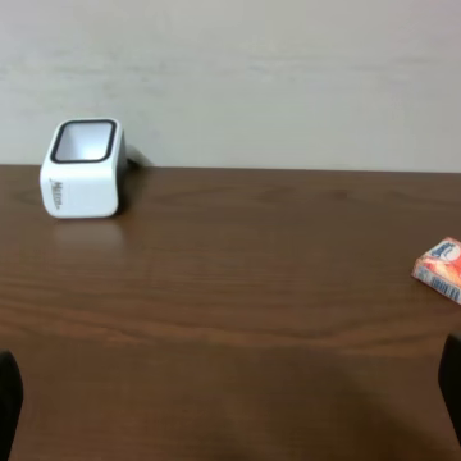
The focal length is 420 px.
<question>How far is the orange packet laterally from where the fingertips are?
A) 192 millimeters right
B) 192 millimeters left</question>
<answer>A</answer>
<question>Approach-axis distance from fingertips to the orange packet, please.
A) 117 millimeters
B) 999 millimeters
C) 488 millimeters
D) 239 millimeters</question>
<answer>D</answer>
